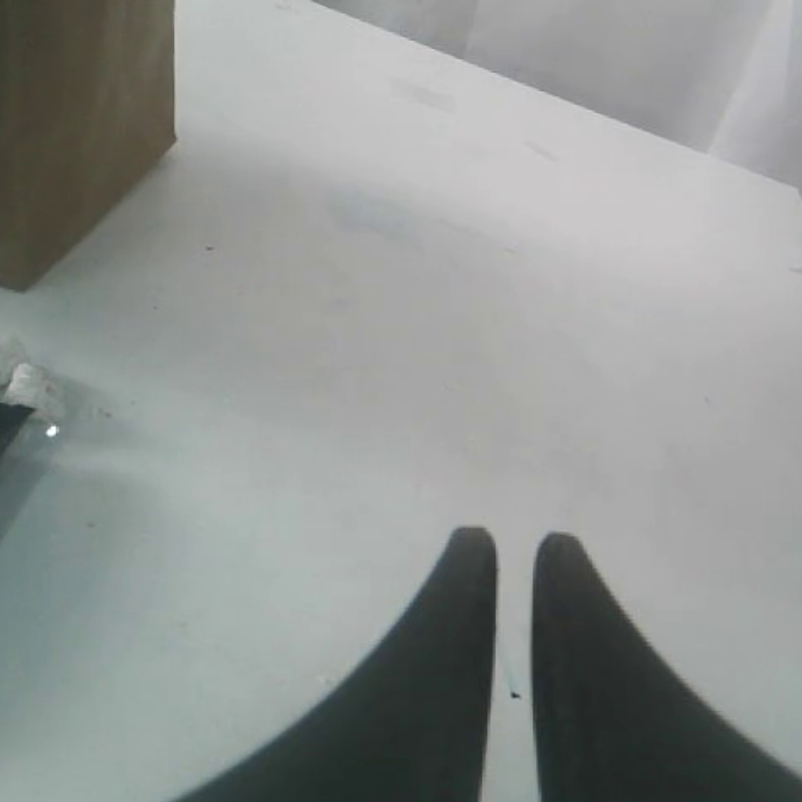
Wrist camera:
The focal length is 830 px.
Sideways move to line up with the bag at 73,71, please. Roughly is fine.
0.17 meters to the left or so.
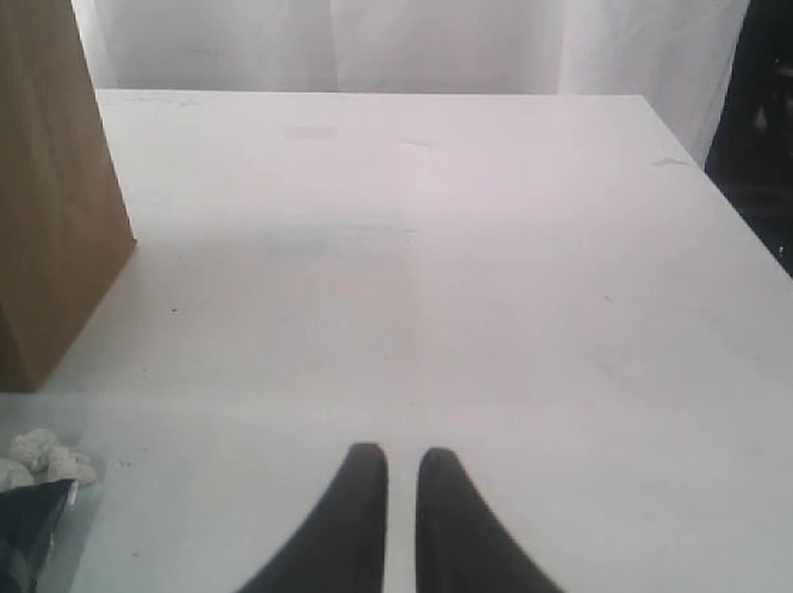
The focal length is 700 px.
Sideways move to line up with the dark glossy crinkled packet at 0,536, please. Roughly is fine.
0.15 meters to the left or so.
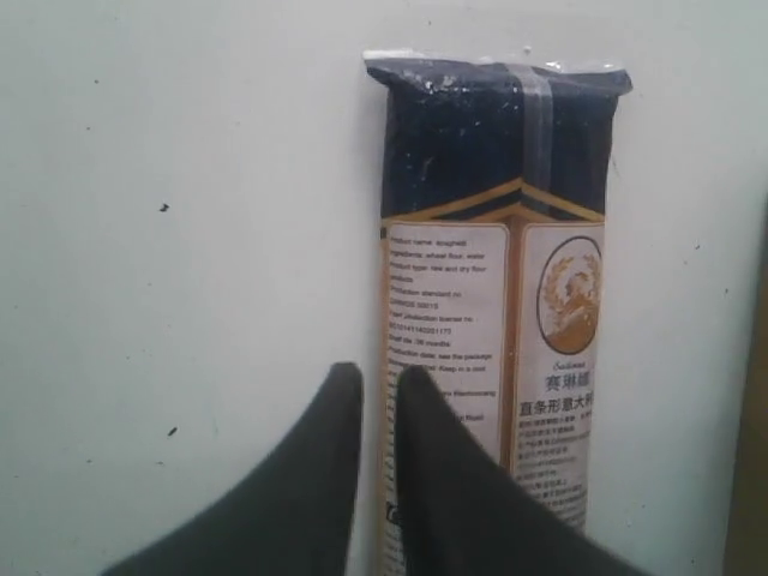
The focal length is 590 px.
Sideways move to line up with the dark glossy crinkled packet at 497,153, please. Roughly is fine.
0.04 meters to the right or so.
